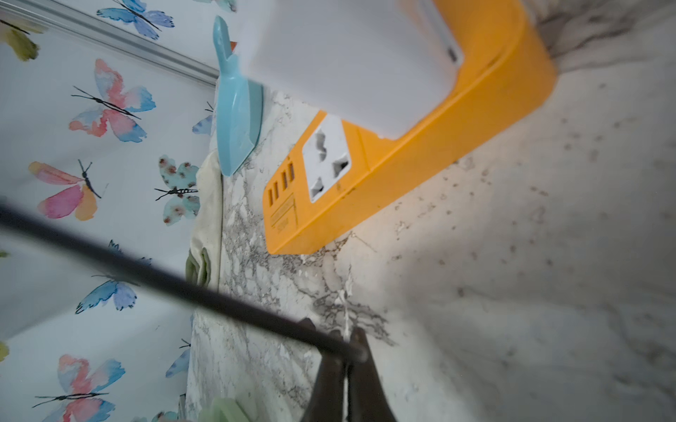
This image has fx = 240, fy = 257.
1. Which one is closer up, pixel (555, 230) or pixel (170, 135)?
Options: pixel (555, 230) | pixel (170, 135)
pixel (555, 230)
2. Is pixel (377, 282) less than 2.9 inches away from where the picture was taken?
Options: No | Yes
No
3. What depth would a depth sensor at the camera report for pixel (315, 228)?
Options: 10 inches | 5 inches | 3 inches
5 inches
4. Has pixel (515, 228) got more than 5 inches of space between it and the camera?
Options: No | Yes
No
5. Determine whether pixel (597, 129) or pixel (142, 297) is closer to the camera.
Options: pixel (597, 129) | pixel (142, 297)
pixel (597, 129)
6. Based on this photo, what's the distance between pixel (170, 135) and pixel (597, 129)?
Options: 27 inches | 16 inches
27 inches
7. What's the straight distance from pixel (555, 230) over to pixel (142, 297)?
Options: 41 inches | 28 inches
28 inches
